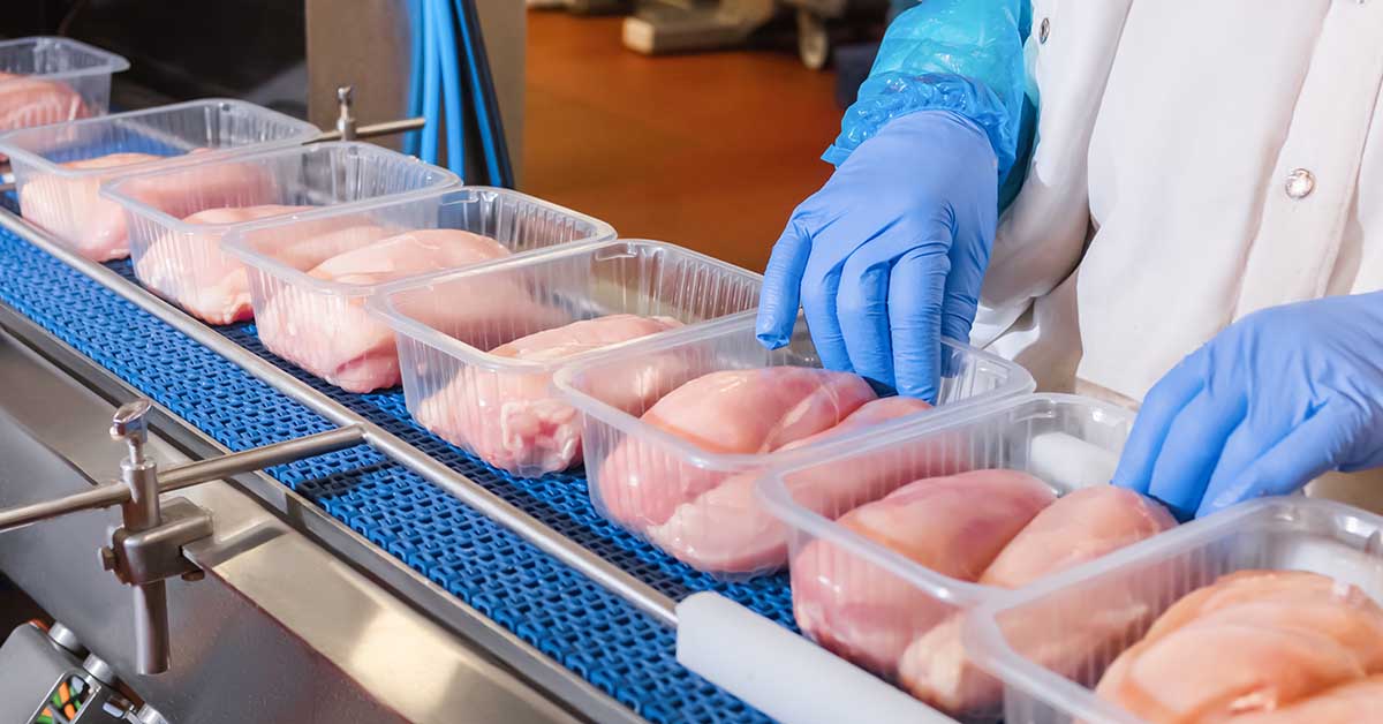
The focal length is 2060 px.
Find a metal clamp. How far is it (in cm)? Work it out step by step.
Position in the image: (159, 547)
Opposite edges: (110, 571), (210, 518)
Apparent size = √((210 − 110)² + (571 − 518)²) = 113 px
Real size ≈ 5.3 cm
Depth = focal length × real size ÷ apparent size = 2060 × 5.3 ÷ 113 = 96.6 cm
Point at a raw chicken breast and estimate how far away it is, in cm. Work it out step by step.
Position in the image: (816, 489)
Opposite edges: (675, 556), (929, 406)
Apparent size = √((929 − 675)² + (556 − 406)²) = 295 px
Real size ≈ 13.2 cm
Depth = focal length × real size ÷ apparent size = 2060 × 13.2 ÷ 295 = 92.2 cm
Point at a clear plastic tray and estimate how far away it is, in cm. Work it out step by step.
Position in the image: (719, 466)
Opposite edges: (587, 466), (1022, 370)
Apparent size = √((1022 − 587)² + (466 − 370)²) = 445 px
Real size ≈ 20.9 cm
Depth = focal length × real size ÷ apparent size = 2060 × 20.9 ÷ 445 = 96.8 cm
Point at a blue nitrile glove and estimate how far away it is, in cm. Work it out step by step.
Position in the image: (891, 253)
Opposite edges: (828, 366), (962, 119)
Apparent size = √((962 − 828)² + (366 − 119)²) = 281 px
Real size ≈ 14.4 cm
Depth = focal length × real size ÷ apparent size = 2060 × 14.4 ÷ 281 = 105.6 cm
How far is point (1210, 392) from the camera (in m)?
0.92
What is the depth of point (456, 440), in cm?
105.0
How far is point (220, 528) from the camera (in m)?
0.99
